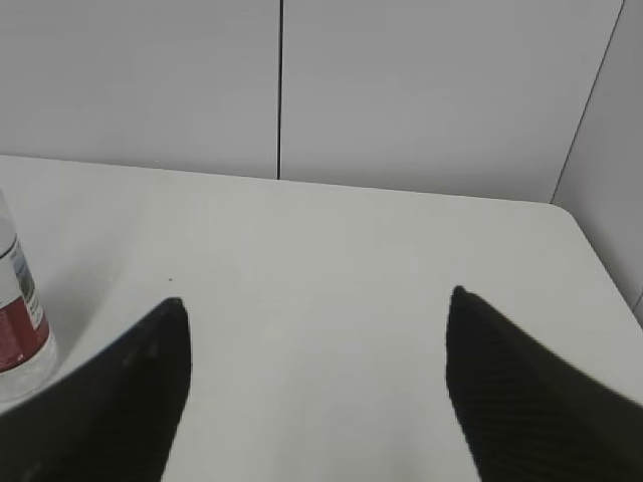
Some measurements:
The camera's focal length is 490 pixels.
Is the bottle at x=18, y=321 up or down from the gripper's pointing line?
down
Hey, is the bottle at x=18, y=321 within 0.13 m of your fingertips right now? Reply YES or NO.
NO
